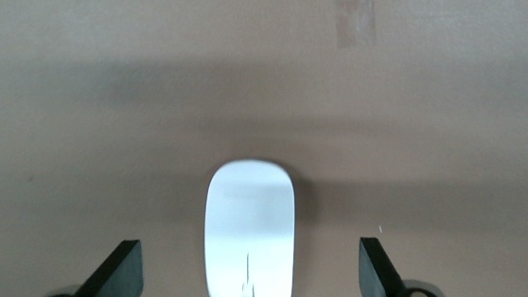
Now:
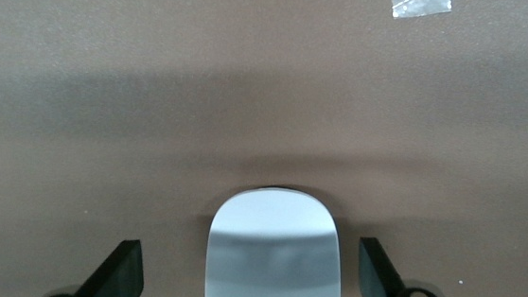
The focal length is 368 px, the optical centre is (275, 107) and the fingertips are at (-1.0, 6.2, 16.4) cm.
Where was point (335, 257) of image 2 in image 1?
[291, 204]
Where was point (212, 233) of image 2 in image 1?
[209, 188]
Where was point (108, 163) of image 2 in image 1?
[132, 131]
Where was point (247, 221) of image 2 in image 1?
[236, 181]
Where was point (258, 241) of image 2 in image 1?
[241, 194]
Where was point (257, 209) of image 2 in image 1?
[243, 173]
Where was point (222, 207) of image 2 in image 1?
[217, 172]
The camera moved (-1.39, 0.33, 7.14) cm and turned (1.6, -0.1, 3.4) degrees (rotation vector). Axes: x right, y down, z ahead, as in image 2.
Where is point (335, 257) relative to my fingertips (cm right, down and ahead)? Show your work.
Same point in image 1: (291, 204)
Lens distortion: small
Corrected for the turn = (291, 204) rotated by (-1.6, 0.1, -3.4) degrees = (298, 214)
Shift in y = 214 - 257 = -43 px
Pixels from centre = 214 - 107 = 107 px
Depth = (focal length * move down - pixels from centre * move ahead) / shift = (368 * 0.33 - 107 * 7.14) / (-43) = (121.44 - 763.98) / (-43) = -642.54 / (-43) = 14.9 cm
Right of the camera = (x - centre x) * depth / focal length = (335 - 275) * 14.9 / 368 = 2.4 cm
Down from the camera = (y - centre y) * depth / focal length = (257 - 107) * 14.9 / 368 = 6.1 cm
Offset = (right, down, depth) - fingertips = (2.4, 6.1, 14.9) - (-1.0, 6.2, 16.4) = (3.4, -0.1, -1.5) cm
Is that point where the fingertips would close? maybe
